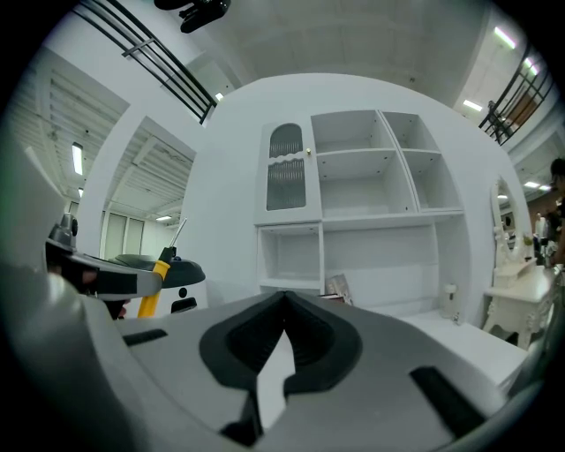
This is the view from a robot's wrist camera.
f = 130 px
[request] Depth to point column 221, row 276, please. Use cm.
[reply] 94.1 cm
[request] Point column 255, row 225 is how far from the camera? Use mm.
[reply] 609 mm
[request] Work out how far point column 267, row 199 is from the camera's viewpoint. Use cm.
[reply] 61.1 cm
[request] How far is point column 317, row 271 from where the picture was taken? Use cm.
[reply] 72.4 cm
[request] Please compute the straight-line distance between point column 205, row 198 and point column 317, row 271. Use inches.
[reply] 46.7 in
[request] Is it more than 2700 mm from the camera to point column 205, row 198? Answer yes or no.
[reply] No
